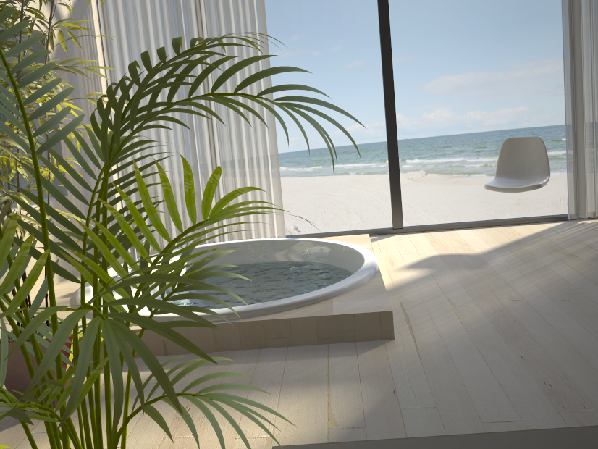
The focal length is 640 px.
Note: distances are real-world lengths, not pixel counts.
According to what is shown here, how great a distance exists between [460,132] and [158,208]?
437 inches

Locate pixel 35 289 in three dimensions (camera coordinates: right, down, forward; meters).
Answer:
(-1.39, 0.34, 3.44)

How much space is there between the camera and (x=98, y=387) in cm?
117

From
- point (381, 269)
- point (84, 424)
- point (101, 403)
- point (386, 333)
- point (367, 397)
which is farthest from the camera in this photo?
point (381, 269)

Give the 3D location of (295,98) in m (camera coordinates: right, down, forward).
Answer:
(-0.01, -0.23, 1.16)

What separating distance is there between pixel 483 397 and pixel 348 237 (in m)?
2.21

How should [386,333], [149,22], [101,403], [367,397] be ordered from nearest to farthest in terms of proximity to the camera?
[367,397], [101,403], [386,333], [149,22]

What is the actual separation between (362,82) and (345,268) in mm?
11431

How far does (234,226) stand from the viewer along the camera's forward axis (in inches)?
189

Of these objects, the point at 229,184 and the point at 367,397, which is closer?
the point at 367,397

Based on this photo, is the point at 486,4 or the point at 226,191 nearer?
the point at 226,191

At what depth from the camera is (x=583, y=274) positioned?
3386 mm

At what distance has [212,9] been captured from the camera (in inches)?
178

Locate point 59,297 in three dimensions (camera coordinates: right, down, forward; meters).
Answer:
(-1.25, 0.38, 3.39)

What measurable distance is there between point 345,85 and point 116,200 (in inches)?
544

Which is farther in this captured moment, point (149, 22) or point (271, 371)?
point (149, 22)

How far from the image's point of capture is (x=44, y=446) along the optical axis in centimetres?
208

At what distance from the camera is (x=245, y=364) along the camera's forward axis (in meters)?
2.59

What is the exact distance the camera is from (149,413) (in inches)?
42.6

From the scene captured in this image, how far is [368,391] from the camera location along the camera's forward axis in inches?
88.6

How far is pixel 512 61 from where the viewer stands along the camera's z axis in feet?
46.1

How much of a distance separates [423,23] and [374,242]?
1100 centimetres

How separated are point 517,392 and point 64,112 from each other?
1668mm
